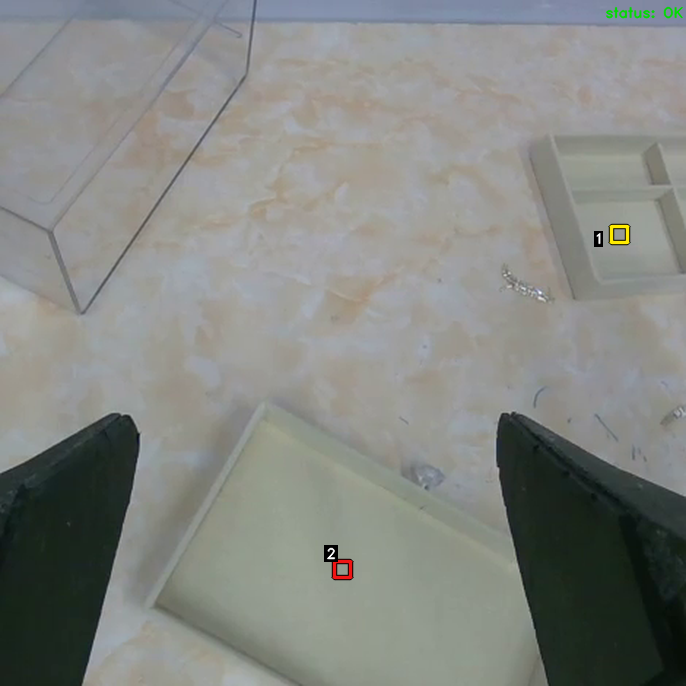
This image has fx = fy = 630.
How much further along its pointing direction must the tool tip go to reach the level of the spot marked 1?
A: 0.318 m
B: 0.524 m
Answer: A
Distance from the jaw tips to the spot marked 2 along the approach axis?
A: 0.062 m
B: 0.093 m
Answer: A
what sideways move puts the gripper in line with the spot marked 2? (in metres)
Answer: Right 0.017 m
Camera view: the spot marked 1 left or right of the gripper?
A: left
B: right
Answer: B
